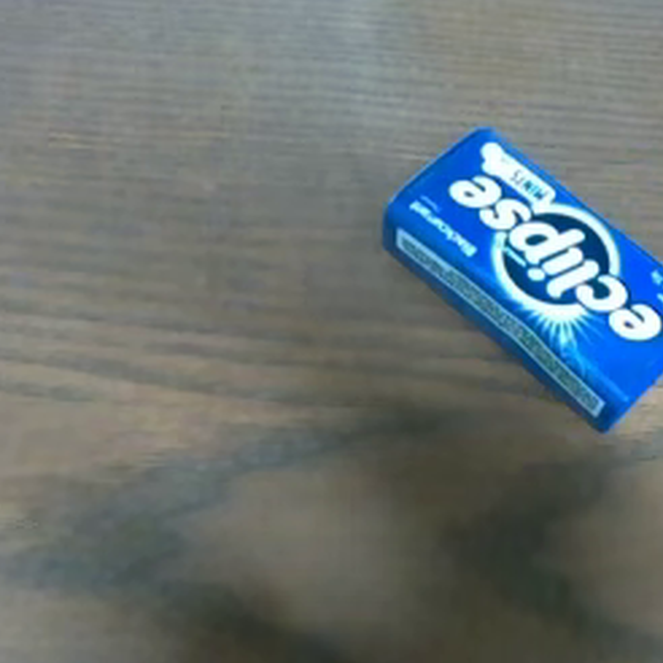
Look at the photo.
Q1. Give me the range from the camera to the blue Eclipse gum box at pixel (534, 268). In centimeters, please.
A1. 20.9

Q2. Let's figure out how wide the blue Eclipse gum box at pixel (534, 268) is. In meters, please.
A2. 0.039

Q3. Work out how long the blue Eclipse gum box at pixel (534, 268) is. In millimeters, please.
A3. 77

